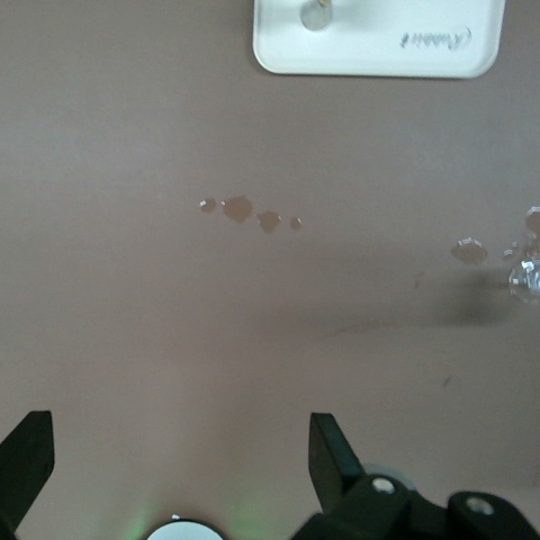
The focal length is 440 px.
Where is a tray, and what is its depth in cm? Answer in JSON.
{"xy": [374, 56], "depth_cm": 56.0}
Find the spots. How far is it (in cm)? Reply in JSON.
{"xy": [239, 209], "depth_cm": 60.6}
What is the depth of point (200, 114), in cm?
58.3
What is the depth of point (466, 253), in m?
0.606
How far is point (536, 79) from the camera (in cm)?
56.2
